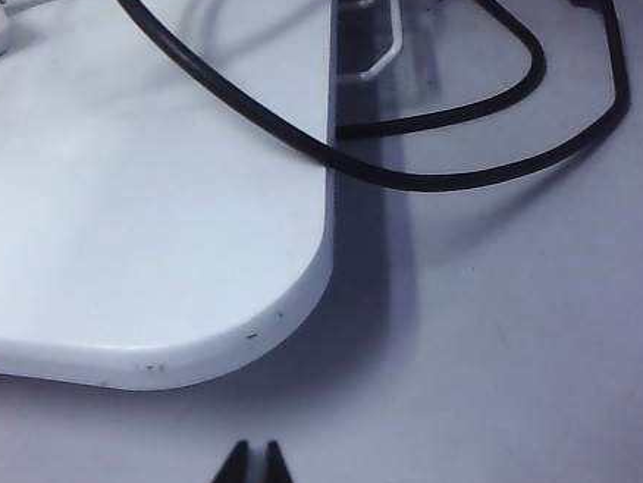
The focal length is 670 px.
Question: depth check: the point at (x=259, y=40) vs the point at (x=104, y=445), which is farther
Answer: point at (x=259, y=40)

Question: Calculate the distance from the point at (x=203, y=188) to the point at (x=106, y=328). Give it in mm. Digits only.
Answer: 60

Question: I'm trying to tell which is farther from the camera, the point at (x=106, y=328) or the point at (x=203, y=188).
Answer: point at (x=203, y=188)

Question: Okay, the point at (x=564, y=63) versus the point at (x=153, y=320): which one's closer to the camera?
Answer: point at (x=153, y=320)

